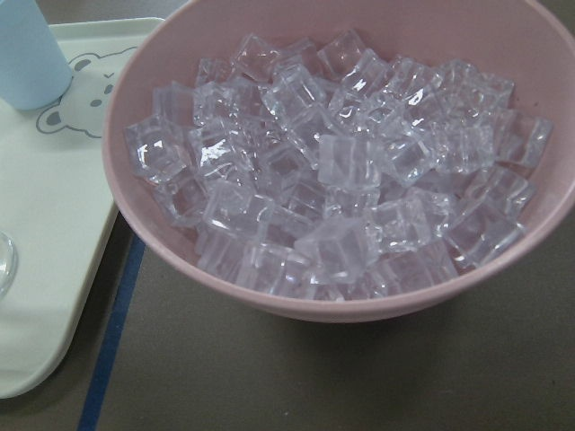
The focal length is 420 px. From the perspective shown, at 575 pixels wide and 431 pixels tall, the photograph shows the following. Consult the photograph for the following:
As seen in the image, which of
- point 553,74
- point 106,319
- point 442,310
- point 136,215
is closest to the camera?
point 136,215

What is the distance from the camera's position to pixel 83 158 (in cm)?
30.4

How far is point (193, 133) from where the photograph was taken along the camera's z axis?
0.668 ft

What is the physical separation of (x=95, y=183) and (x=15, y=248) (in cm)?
6.5

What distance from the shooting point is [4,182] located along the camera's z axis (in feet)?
0.995

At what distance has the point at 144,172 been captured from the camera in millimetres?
184

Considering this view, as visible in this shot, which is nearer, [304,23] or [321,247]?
[321,247]

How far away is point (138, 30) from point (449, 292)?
0.356 meters

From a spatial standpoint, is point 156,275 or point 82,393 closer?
point 82,393

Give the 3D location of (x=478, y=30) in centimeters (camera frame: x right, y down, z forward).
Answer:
(9.7, -9.6, 21.3)

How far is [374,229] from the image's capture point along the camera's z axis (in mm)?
165

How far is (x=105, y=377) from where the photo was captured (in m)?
0.222

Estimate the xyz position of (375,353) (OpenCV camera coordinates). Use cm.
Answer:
(4.4, 6.8, 21.0)

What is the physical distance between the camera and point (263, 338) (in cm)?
22.1

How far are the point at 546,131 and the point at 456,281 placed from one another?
9.5 cm

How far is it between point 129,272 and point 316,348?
12.1cm

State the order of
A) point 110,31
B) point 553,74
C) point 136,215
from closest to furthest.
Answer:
point 136,215, point 553,74, point 110,31

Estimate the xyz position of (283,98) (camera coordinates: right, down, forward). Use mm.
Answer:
(-2, -63, 219)

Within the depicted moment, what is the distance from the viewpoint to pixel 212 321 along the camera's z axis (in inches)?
9.05

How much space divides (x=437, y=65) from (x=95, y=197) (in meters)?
0.232

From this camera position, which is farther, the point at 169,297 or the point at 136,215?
the point at 169,297

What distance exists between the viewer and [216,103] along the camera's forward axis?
214 mm

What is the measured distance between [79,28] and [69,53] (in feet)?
0.087
